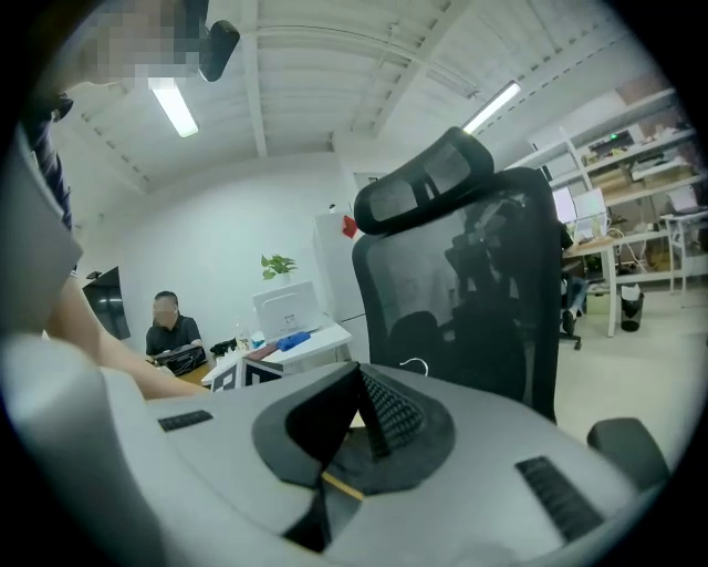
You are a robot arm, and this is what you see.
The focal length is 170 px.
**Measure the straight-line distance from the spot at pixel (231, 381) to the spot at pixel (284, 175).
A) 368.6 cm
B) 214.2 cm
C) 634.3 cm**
B

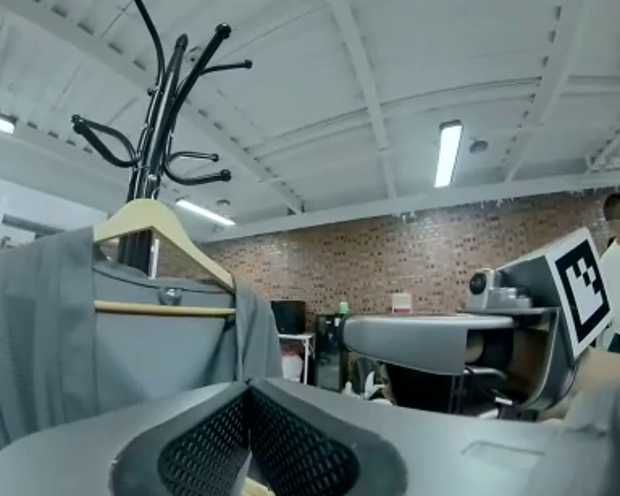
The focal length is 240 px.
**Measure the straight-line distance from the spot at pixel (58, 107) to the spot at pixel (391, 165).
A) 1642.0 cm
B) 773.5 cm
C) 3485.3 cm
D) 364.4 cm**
D

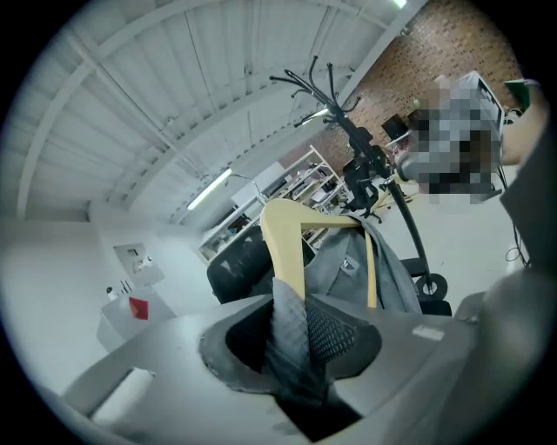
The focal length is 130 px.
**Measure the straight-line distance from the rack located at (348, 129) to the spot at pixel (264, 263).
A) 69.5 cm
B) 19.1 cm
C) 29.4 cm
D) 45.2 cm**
A

